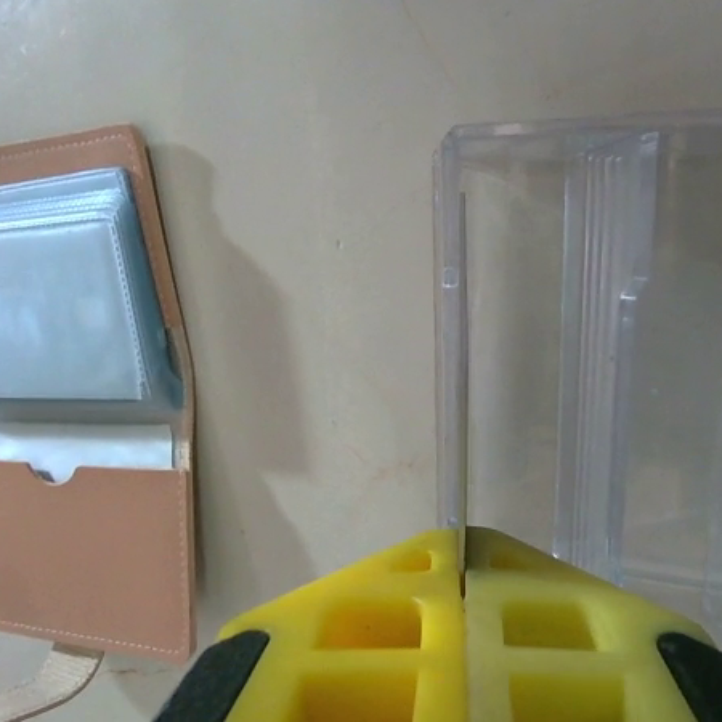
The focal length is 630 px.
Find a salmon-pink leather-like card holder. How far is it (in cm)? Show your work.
Pixel: (69, 369)
Edges: (68, 135), (68, 644)
Span in the image = 644 - 135 = 509 px
Physical span ≈ 16.0 cm
Distance from the camera = focal length · physical span / span in the image = 630 · 16.0 / 509 = 19.8 cm
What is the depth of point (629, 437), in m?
0.149
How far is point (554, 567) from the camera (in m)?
0.077
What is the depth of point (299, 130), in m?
0.162
